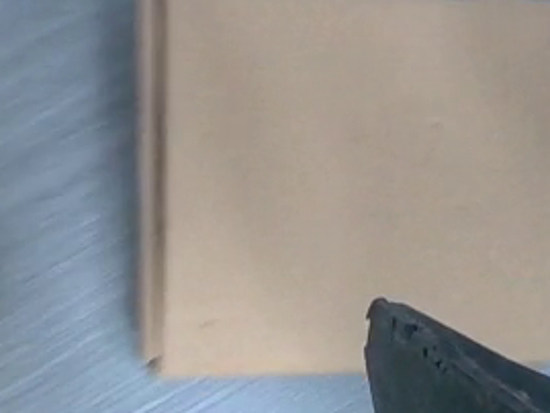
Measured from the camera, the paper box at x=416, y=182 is 29.1 centimeters away.
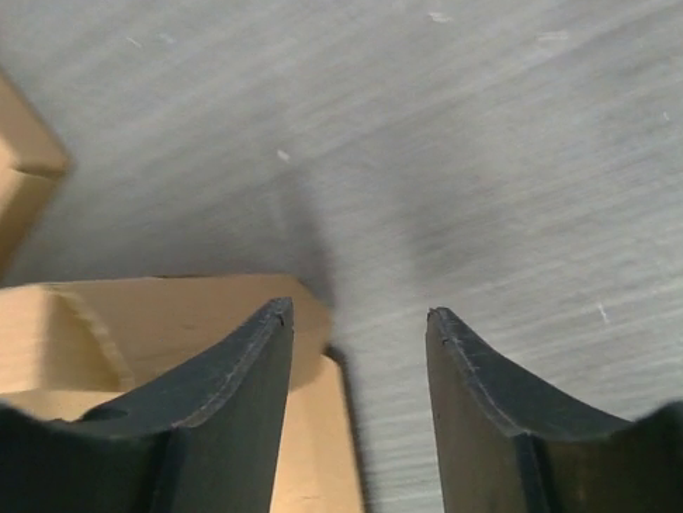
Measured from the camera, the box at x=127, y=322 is 16.2 centimeters away.
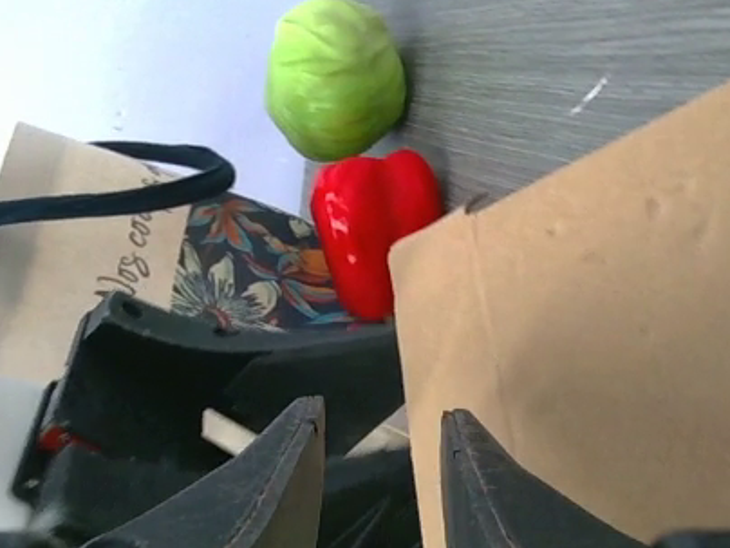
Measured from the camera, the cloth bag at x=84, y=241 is 37.6 centimeters away.
